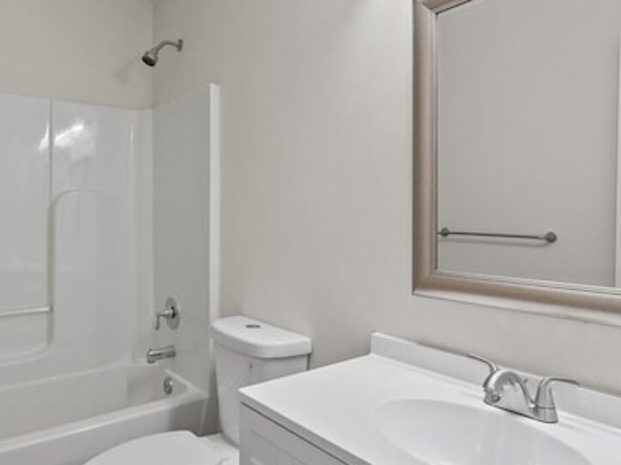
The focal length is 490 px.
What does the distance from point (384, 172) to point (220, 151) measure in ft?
3.07

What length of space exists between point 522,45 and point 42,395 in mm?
2385

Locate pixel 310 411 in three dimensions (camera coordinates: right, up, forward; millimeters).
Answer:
(-2, -365, 1022)

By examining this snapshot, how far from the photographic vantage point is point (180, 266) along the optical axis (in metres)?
2.35

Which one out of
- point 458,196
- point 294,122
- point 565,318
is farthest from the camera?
point 294,122

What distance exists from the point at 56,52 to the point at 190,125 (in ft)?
2.68

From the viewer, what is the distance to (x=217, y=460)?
1527 mm

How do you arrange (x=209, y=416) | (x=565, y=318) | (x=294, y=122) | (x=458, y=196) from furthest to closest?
(x=209, y=416)
(x=294, y=122)
(x=458, y=196)
(x=565, y=318)

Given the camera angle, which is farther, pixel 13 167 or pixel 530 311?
pixel 13 167

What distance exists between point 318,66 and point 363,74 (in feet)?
0.70

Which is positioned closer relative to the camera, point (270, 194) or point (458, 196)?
point (458, 196)

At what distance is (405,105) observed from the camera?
4.36 feet

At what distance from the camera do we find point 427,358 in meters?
1.27

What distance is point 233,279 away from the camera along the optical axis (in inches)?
79.9

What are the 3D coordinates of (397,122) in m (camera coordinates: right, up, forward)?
(0.24, 0.31, 1.35)

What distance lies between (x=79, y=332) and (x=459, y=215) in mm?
1994

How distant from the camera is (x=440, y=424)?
110 centimetres

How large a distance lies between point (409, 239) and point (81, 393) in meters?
1.88

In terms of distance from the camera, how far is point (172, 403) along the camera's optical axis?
1955 mm

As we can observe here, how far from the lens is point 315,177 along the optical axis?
5.30 feet

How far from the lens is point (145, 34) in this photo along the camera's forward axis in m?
2.62

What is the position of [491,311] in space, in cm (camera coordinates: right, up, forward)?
(42, -18, 116)

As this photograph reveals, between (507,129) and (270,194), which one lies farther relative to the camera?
(270,194)
